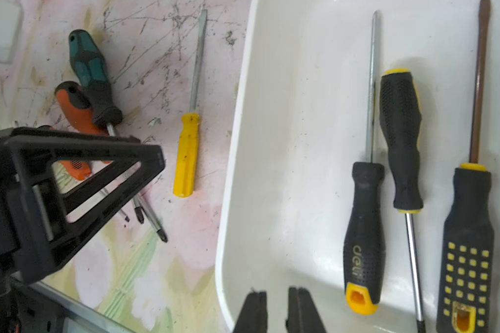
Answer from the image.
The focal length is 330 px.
Prompt: Can you tell which is nearer the fingertips, the yellow-handled flat screwdriver or the white storage box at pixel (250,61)? Reply in plain English.
Response: The hand is nearer to either the yellow-handled flat screwdriver or the white storage box, and that one is the white storage box.

